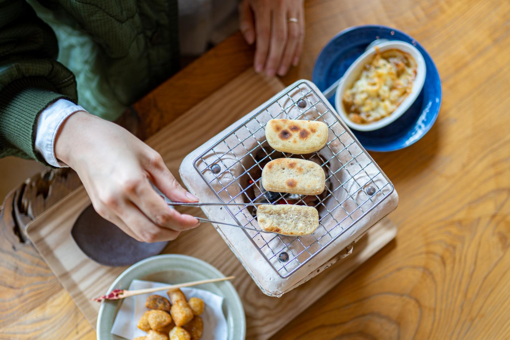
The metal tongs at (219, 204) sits 446 millimetres from the camera.
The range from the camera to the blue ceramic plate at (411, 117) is 610 millimetres.
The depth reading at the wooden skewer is 556 millimetres.
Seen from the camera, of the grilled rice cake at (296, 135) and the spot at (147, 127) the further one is the spot at (147, 127).
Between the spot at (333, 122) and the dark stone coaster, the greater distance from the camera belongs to the dark stone coaster.
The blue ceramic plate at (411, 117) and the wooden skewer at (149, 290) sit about 378 millimetres from each other.
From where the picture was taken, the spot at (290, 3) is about 622 millimetres away.
